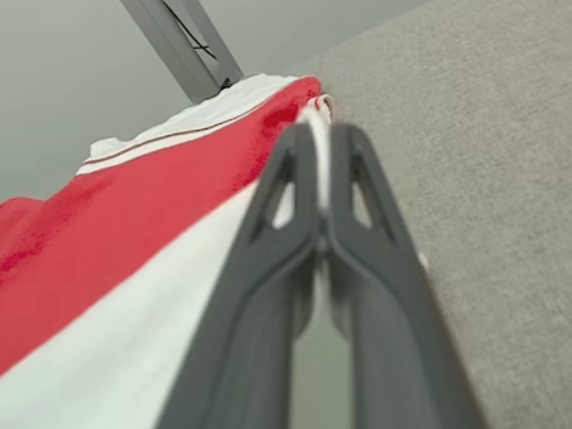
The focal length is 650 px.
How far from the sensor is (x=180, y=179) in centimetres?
37.1

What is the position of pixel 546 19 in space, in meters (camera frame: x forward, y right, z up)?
(0.309, 0.130, 0.097)

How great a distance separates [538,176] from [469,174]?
1.09 inches

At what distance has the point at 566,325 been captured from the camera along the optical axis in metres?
0.190

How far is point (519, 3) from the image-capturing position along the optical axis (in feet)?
1.106

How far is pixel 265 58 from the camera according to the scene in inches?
28.83

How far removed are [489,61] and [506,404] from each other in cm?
17.8

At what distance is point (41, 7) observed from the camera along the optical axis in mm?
688

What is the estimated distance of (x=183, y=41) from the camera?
0.723 meters

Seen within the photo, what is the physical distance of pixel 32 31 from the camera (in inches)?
27.63

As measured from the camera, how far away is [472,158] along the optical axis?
0.258 m

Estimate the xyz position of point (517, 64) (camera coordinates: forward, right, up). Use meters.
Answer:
(0.291, 0.107, 0.069)

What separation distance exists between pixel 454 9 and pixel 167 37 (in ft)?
1.391

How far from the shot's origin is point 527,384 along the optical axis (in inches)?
7.25

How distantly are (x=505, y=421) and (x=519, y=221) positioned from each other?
71mm

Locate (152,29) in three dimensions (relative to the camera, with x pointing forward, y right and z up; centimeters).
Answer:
(70.9, -14.8, 20.4)

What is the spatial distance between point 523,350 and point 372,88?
184 mm

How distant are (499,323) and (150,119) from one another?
0.625m
